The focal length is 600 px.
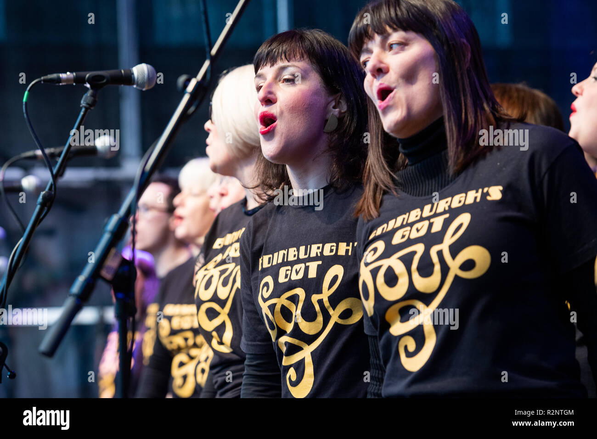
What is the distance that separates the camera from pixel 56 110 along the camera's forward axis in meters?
4.46

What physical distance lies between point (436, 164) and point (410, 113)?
118mm

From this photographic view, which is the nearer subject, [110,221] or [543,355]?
[543,355]

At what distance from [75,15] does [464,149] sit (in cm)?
416

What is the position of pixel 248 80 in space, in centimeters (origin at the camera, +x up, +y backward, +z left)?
(44, -189, 16)

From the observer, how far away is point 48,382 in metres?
4.43

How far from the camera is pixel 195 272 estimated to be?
2.09 m

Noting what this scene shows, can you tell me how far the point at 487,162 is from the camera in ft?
3.82

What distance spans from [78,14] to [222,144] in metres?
3.27

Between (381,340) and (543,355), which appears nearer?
(543,355)

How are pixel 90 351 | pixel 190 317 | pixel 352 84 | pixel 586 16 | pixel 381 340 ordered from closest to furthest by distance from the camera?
pixel 381 340, pixel 352 84, pixel 190 317, pixel 586 16, pixel 90 351

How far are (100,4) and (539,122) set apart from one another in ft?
12.4

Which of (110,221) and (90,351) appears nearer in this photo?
(110,221)

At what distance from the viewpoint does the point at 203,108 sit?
4.46 meters

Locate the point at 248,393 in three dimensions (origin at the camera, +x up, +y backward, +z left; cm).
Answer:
(-46, -158, 13)

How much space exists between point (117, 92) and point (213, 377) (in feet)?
10.6

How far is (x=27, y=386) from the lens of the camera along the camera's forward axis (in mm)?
4383

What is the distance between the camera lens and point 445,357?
1.11 metres

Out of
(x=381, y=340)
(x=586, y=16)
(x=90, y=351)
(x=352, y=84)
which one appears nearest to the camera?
(x=381, y=340)

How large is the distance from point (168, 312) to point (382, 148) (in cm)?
138

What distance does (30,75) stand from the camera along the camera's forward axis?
4.48 meters

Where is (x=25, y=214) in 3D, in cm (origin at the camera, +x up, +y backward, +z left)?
(4, -443, 202)

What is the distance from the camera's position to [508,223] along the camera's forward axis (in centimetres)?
109
